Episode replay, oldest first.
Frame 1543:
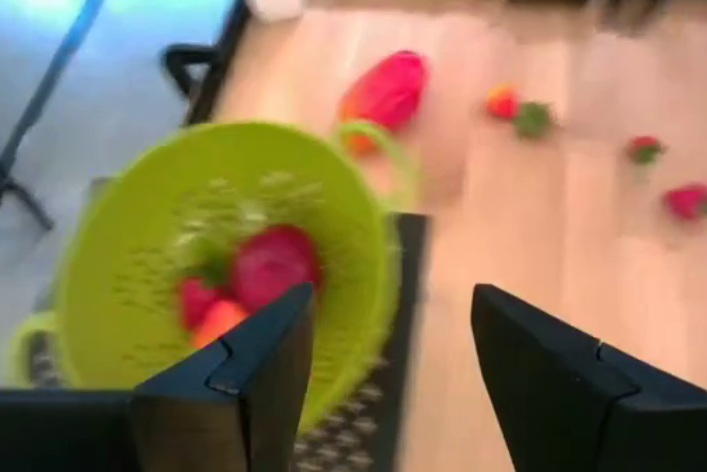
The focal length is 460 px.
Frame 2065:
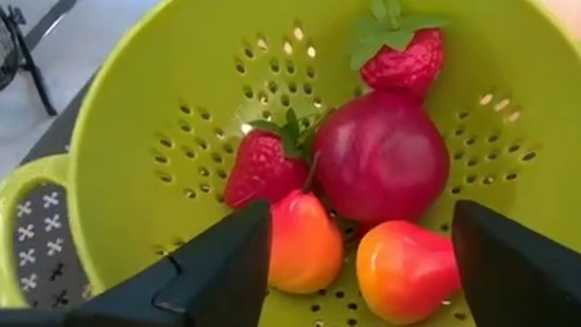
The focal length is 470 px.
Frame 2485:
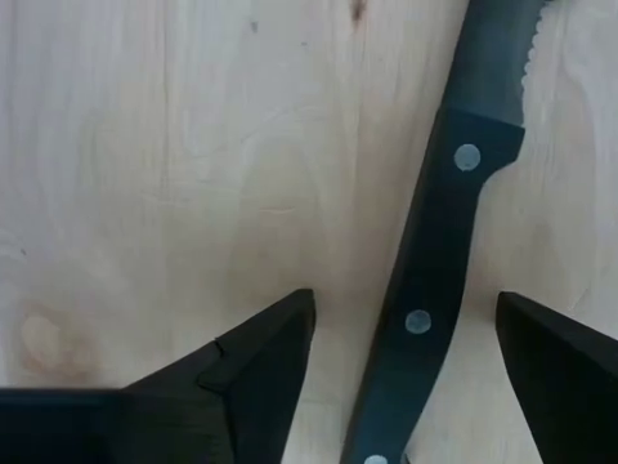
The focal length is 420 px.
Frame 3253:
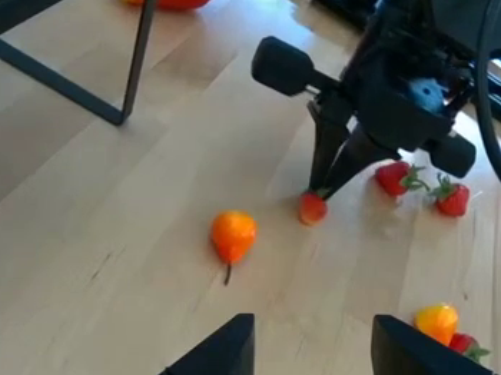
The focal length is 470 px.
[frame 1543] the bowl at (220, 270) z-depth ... 0.249 m
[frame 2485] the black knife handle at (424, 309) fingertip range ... 0.011 m
